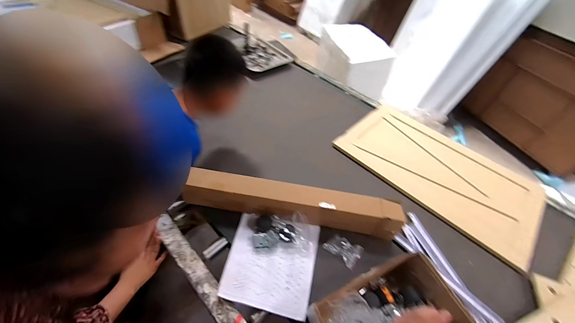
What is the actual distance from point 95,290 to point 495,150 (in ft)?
9.693

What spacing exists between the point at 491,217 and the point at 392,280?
0.420 meters

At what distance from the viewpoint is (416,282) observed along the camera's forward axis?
578mm

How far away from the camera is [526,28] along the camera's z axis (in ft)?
5.538

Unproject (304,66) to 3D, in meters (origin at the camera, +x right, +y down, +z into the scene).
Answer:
(0.090, -0.503, 1.293)

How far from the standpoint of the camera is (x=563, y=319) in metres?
0.557

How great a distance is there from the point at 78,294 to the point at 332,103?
1.494 metres

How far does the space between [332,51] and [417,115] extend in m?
0.891

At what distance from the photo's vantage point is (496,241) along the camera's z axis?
0.702m

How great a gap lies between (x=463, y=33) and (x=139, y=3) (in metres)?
2.505

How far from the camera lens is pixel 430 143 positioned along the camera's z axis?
942mm

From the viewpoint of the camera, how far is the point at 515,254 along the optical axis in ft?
2.207

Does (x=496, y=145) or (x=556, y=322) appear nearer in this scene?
(x=556, y=322)

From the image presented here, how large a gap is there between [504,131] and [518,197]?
177.6cm

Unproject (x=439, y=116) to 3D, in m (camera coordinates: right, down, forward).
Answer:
(1.345, -0.400, 2.173)

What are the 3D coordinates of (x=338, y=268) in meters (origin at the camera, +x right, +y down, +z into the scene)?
(0.133, 0.279, 0.637)

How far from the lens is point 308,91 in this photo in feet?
4.415

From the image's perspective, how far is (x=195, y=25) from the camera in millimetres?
1339

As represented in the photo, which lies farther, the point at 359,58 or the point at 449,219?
the point at 359,58

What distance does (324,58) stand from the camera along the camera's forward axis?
7.238ft

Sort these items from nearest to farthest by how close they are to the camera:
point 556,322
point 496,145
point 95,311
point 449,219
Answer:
point 556,322, point 449,219, point 95,311, point 496,145

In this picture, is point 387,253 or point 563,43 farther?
point 563,43

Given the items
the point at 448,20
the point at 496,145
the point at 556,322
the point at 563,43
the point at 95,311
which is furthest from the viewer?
the point at 496,145
